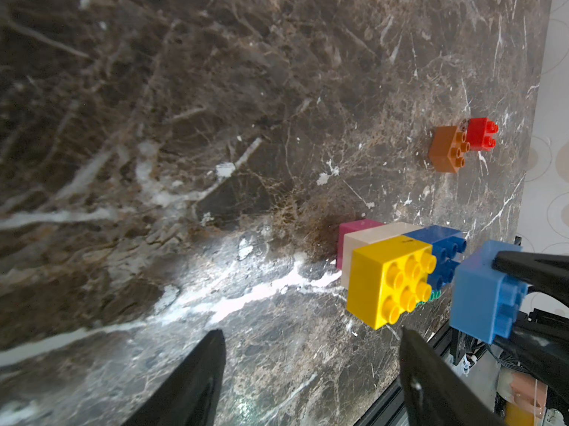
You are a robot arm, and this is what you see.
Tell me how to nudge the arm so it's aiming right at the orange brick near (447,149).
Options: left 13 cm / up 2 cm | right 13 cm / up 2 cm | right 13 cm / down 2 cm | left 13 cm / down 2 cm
right 13 cm / up 2 cm
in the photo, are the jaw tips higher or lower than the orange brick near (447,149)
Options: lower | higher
lower
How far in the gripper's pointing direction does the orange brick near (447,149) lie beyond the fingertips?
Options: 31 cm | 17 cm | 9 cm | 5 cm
17 cm
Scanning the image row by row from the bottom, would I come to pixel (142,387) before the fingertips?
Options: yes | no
yes
